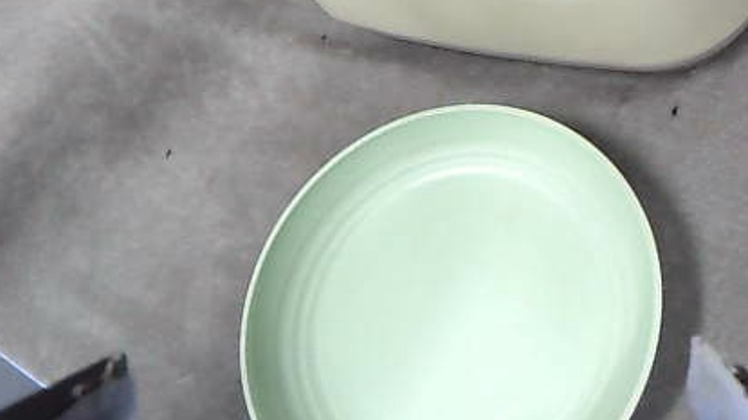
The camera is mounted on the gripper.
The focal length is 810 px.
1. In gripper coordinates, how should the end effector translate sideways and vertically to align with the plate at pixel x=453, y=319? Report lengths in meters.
It's 0.015 m to the right and 0.108 m down in the gripper's frame.
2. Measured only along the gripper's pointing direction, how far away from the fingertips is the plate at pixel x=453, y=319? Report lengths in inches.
The plate at pixel x=453, y=319: 8.7 in.
